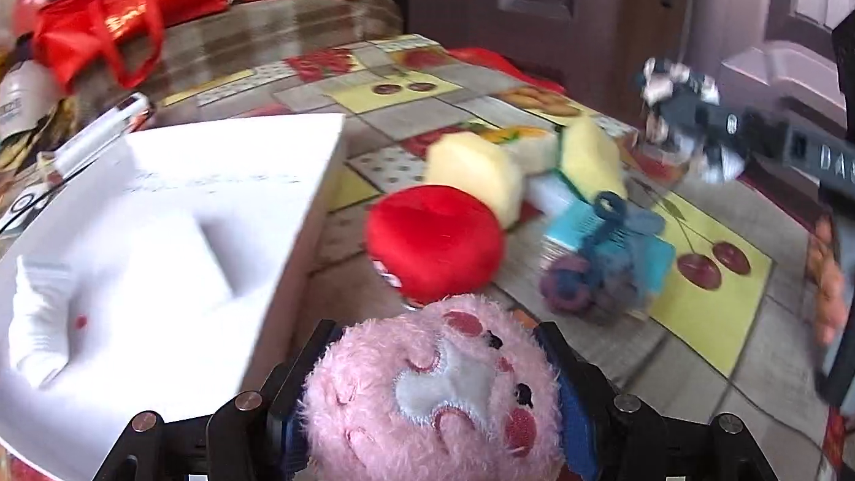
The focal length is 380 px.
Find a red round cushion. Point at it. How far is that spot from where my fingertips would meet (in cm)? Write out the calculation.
Where the fingertips would meet: pixel (434, 337), depth ≈ 13.1 cm
Red round cushion: pixel (435, 242), depth ≈ 17.3 cm
Forward = object depth - fingertip depth = 17.3 - 13.1 = 4.2 cm
Right of the fingertips ≈ 0.0 cm
Down from the fingertips ≈ -3.3 cm
Straight-line distance = √(forward² + right² + down²) = √(4.2² + 0.0² + (-3.3)²) = 5.3 cm
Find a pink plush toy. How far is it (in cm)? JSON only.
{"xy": [432, 411], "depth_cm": 7.5}
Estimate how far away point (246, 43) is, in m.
0.616
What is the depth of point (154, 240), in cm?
19.1
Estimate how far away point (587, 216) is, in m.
0.216
